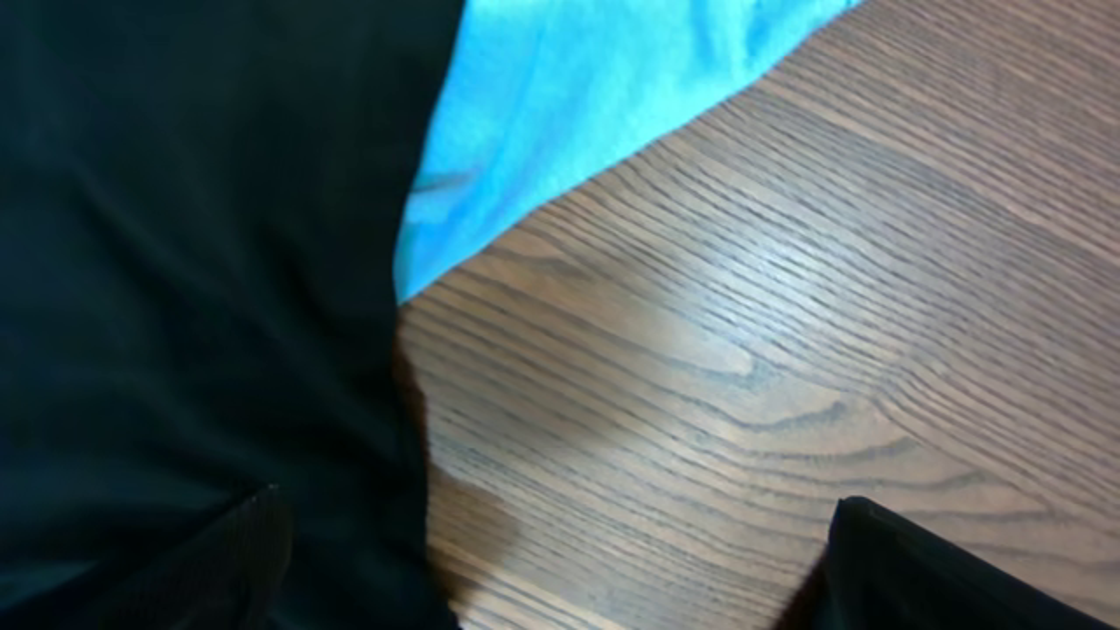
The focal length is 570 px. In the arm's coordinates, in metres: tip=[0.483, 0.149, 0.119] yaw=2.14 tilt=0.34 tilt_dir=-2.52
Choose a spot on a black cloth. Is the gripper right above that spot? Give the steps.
Black cloth: at (216, 119)
Spot straight below the gripper: (564, 367)
Offset right in the image: about -0.121 m
Offset up in the image: about 0.087 m
Image right, in the arm's axes = (cos(yaw), sin(yaw)) = (cos(2.14), sin(2.14)) = (-0.539, 0.842)
Image up, in the arm's axes = (-sin(yaw), cos(yaw)) = (-0.842, -0.539)
Move = offset right * image right + offset up * image up = -0.121 * (-0.539, 0.842) + 0.087 * (-0.842, -0.539) = (-0.008, -0.149) m
Target = tip + move = (0.483, 0.149) + (-0.008, -0.149) = (0.475, 0.000) m
Distance to move = sqrt((-0.008)^2 + (-0.149)^2) = 0.149 m
Lined up (within 0.02 m)? 0.149 >= 0.02, so no
